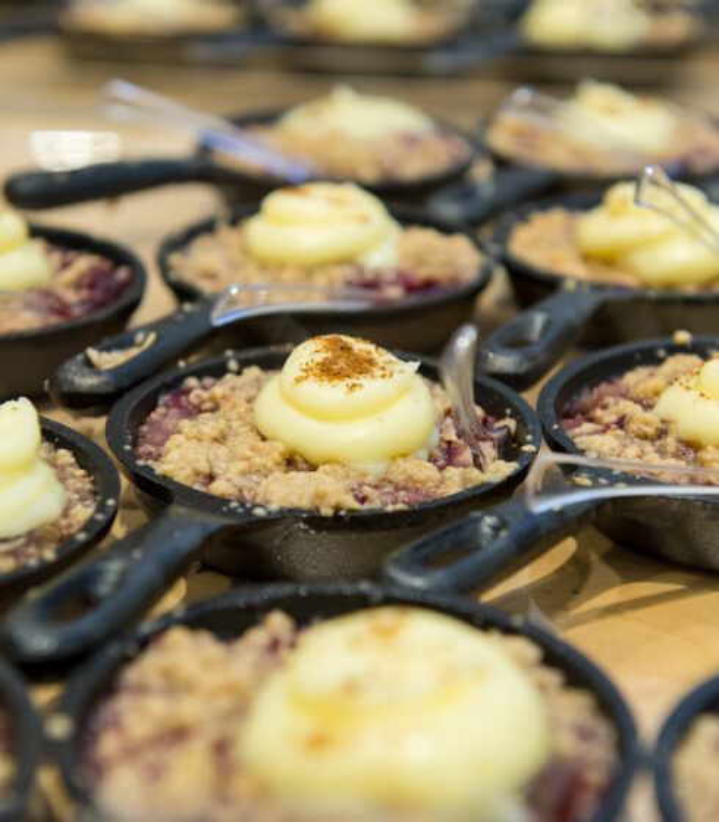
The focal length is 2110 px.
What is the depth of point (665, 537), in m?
0.454
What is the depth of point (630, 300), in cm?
55.4
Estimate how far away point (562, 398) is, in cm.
49.1
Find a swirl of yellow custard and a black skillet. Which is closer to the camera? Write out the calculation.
Swirl of yellow custard: pixel (398, 719), depth: about 35.0 cm
Black skillet: pixel (291, 326), depth: about 54.0 cm
Depths: 35.0 < 54.0
Answer: swirl of yellow custard
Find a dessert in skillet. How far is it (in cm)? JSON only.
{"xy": [319, 432], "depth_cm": 45.4}
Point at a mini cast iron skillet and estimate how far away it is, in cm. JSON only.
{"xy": [313, 609], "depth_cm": 40.0}
